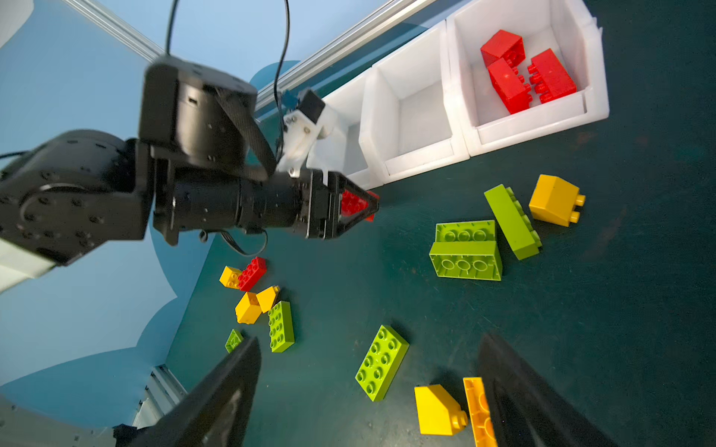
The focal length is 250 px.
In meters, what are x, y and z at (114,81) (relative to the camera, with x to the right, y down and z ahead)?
(-0.622, -0.317, 0.641)

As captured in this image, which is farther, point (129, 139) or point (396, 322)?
point (396, 322)

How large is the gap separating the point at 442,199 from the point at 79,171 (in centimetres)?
33.2

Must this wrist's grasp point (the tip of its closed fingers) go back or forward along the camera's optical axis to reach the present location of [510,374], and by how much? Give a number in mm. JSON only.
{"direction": "back", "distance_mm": 20}

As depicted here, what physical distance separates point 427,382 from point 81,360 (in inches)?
29.77

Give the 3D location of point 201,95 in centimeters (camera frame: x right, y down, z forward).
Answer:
(-10.8, -7.7, 17.4)

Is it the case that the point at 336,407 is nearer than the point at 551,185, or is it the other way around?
the point at 551,185

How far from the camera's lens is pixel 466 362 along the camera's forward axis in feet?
0.80

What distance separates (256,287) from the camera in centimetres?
51.2

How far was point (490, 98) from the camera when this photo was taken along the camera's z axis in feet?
1.09

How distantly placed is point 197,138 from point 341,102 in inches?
12.42

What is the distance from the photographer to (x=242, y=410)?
3.38 inches

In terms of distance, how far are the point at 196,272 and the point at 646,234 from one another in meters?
0.87

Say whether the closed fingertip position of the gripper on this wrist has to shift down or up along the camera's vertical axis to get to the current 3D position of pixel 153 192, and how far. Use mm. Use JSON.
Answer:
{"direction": "up", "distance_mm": 66}

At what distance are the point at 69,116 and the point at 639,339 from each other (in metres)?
1.00

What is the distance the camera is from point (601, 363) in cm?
19.1

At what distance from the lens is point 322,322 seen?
37.2cm

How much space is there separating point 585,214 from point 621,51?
0.17 metres

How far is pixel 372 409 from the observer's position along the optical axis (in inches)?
11.08

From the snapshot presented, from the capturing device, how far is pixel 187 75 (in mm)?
170

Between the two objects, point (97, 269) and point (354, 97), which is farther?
point (97, 269)

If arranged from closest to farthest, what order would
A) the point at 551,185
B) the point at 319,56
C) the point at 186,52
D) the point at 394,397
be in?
1. the point at 551,185
2. the point at 394,397
3. the point at 319,56
4. the point at 186,52

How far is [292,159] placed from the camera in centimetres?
26.5

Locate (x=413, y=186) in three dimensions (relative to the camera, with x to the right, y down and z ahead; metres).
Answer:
(0.082, -0.037, 0.361)

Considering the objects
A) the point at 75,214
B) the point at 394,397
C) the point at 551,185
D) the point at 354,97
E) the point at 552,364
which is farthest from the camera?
the point at 354,97

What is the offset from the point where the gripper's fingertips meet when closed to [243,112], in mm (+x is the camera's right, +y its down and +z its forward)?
(-90, -122, 94)

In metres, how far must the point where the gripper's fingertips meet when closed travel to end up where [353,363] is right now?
0.26
